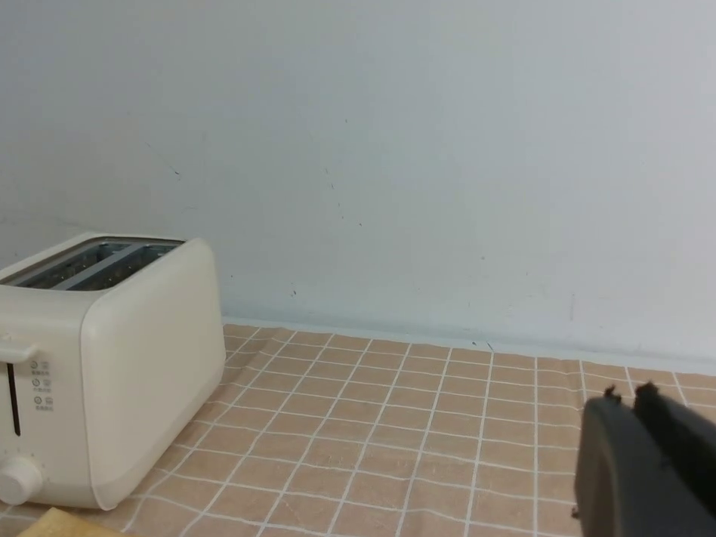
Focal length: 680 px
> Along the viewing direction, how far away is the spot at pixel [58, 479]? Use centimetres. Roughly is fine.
49 centimetres
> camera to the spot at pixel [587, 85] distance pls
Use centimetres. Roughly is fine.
72 centimetres
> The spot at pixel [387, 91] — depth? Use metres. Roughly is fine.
0.77 metres
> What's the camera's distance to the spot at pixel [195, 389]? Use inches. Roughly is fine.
24 inches
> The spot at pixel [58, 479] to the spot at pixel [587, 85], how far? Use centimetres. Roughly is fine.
61 centimetres
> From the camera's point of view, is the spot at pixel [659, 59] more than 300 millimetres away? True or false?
true
